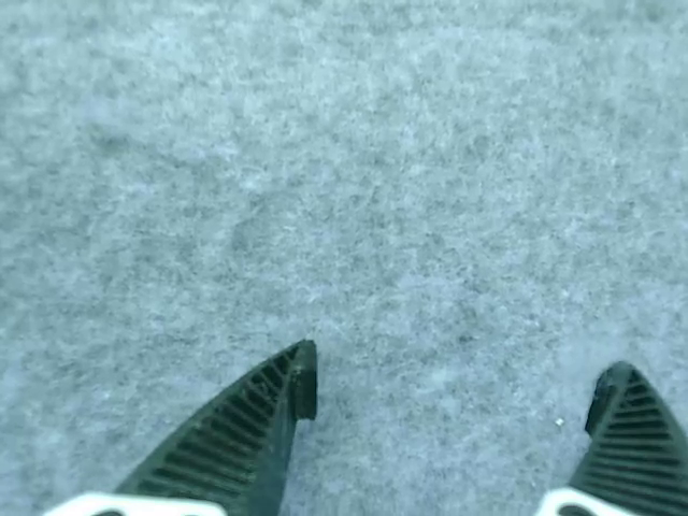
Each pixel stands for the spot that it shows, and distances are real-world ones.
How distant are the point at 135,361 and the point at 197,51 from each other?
8.4 centimetres

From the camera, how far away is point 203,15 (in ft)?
0.45

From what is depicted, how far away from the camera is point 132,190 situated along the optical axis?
0.13 metres

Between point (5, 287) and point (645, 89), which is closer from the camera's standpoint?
point (5, 287)

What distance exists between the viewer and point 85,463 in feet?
0.38

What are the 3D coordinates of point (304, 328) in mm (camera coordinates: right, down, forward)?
(-13, 18, 125)

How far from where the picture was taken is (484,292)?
0.13 meters

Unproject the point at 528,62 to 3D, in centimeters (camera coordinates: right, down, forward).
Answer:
(5.0, -5.7, 14.3)

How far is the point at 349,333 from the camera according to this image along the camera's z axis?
4.97 inches

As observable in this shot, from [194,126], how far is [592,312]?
119 mm

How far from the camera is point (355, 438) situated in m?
0.12

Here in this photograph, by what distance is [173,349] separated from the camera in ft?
0.40

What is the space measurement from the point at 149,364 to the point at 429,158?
3.58 inches

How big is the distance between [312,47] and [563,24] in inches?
3.00

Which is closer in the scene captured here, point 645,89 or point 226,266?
point 226,266

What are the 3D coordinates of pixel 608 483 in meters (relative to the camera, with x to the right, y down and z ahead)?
(0.042, 0.037, 0.081)

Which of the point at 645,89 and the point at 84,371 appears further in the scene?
the point at 645,89

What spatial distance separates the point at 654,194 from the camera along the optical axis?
141 millimetres

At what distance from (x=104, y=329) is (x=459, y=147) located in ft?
0.34

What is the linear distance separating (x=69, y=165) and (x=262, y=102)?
52 mm

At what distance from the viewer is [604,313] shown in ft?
0.44
